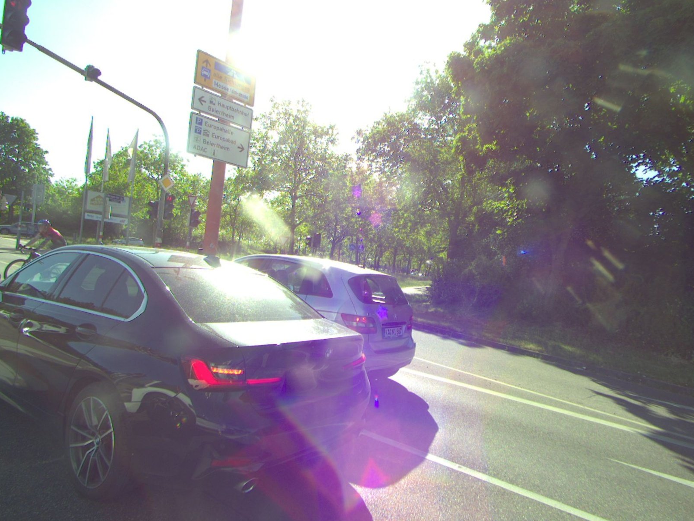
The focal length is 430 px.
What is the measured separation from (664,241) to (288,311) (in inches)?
643

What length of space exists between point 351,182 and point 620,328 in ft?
81.7

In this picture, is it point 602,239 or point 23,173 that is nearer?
point 602,239

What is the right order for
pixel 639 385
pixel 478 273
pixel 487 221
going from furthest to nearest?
1. pixel 478 273
2. pixel 487 221
3. pixel 639 385

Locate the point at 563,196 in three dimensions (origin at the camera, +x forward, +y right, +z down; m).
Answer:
(11.55, 5.93, -1.70)

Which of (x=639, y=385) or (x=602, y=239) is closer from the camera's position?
(x=639, y=385)

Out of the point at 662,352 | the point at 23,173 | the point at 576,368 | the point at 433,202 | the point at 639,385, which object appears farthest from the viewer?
the point at 23,173

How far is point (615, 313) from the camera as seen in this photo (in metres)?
12.3

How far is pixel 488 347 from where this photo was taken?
11325 mm

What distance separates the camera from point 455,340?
11891 mm

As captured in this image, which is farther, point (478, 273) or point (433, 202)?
point (433, 202)

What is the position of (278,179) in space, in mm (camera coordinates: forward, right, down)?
(33682, -5313, -6002)

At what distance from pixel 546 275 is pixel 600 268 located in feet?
5.59

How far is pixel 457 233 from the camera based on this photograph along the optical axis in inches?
1374

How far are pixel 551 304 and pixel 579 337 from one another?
164cm

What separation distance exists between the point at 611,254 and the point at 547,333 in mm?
5998

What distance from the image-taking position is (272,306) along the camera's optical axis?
10.4 ft

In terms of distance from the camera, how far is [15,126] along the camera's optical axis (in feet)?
187

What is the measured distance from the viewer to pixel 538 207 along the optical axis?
43.8 ft

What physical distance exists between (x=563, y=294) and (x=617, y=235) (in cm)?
347

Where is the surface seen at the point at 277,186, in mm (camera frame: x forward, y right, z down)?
(33731, -5365, -5501)

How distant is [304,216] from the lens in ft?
119

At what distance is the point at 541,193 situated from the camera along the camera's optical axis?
1171cm
